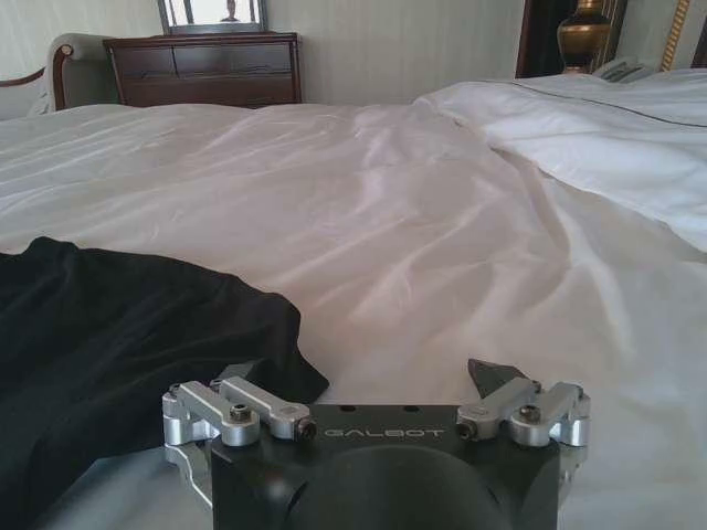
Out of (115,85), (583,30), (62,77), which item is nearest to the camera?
(583,30)

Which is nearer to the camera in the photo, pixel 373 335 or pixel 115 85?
pixel 373 335

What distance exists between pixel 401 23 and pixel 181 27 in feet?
4.970

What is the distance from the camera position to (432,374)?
22.9cm

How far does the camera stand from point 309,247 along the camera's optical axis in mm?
390

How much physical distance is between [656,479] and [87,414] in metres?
0.246

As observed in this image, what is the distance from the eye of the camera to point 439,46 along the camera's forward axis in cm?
308.1

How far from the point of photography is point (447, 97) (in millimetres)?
1186

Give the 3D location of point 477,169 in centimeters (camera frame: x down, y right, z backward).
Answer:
(-13.2, 17.2, -57.4)

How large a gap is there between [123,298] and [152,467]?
0.144 m

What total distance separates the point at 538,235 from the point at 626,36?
219.6 cm

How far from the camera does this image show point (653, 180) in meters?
0.403

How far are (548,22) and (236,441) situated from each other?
11.645ft

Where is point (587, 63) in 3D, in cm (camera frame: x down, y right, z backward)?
(-93.8, 109.1, -195.3)

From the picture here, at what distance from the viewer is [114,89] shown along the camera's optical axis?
290.3 cm

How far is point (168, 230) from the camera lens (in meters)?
0.415

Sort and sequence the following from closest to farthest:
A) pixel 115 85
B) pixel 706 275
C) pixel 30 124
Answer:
pixel 706 275 → pixel 30 124 → pixel 115 85

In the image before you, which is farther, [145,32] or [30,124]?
[145,32]

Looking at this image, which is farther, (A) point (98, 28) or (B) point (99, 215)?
(A) point (98, 28)

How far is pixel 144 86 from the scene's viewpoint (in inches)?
105.54

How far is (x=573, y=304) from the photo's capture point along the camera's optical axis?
28.1 centimetres

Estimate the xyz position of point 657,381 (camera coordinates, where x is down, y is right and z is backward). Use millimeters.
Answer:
(59, 160, -222)

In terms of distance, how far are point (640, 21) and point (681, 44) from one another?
31.3cm
